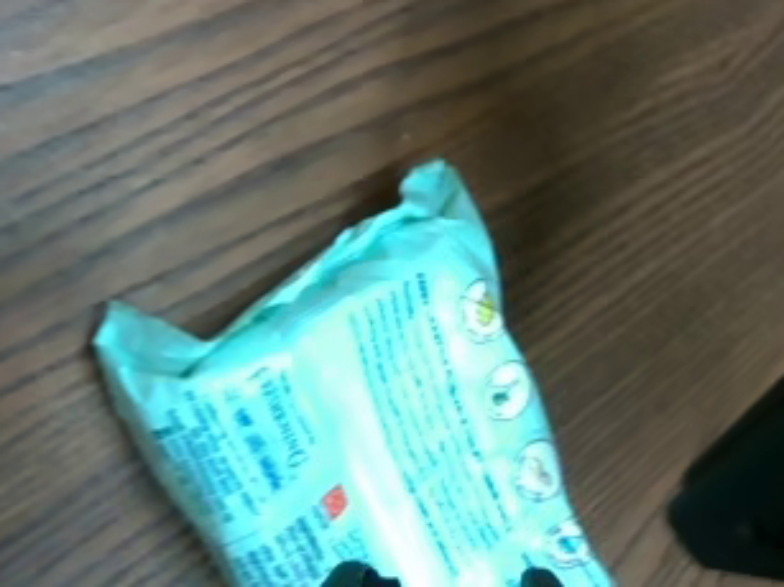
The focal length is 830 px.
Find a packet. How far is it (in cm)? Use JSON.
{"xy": [338, 430], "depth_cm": 14.9}
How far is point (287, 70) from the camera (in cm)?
17.0
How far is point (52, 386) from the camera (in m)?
0.149
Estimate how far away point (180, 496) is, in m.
0.143
